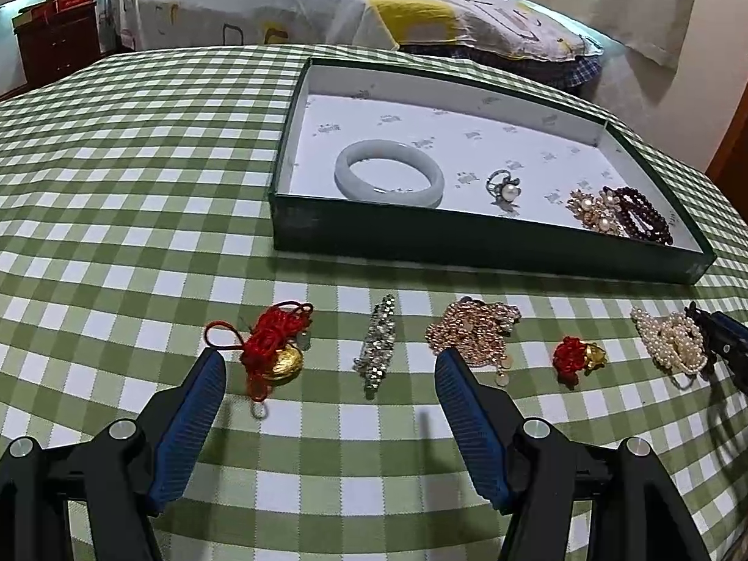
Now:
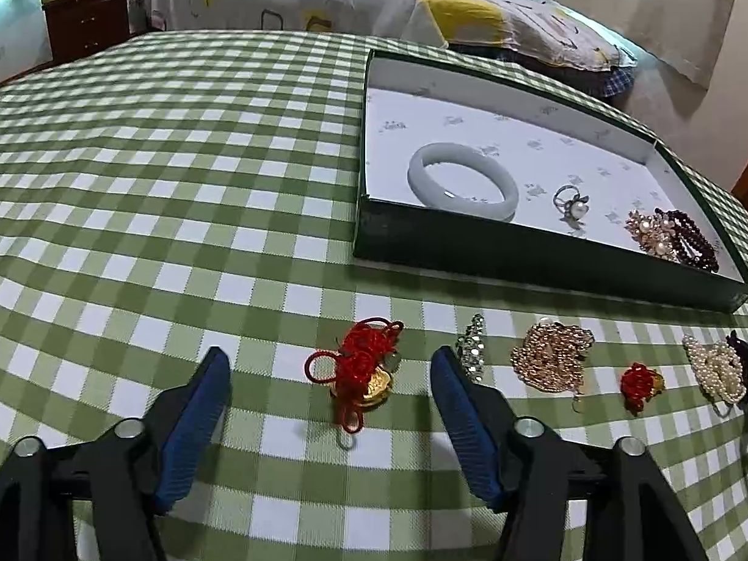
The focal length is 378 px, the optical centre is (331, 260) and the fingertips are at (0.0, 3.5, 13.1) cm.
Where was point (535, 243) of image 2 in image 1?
[460, 226]
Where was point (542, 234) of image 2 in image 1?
[468, 217]
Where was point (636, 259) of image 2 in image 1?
[574, 235]
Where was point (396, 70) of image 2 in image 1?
[335, 75]
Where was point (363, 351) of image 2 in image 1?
[269, 329]
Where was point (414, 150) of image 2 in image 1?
[341, 149]
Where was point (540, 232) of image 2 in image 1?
[466, 215]
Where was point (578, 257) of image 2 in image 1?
[508, 237]
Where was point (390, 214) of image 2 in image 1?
[305, 208]
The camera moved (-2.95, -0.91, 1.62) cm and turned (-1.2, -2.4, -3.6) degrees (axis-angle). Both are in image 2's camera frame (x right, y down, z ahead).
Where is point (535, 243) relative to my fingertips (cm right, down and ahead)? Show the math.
In image 1: (460, 226)
Lens distortion: too large to triangulate
Estimated depth ≈ 14.9 cm
Right of the camera ≈ 9.0 cm
Down from the camera ≈ -0.7 cm
Offset = (right, down, depth) − fingertips = (9.0, -0.7, 14.9) − (0.0, 3.5, 13.1) = (9.0, -4.2, 1.8) cm
Would the fingertips close on that exact spot? no
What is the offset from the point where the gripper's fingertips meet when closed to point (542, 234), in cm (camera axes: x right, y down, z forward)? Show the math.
In image 1: (468, 217)
Lens distortion: too large to triangulate
Estimated depth ≈ 14.4 cm
Right of the camera ≈ 9.1 cm
Down from the camera ≈ -1.1 cm
Offset = (right, down, depth) − fingertips = (9.1, -1.1, 14.4) − (0.0, 3.5, 13.1) = (9.1, -4.6, 1.3) cm
Would the fingertips close on that exact spot? no
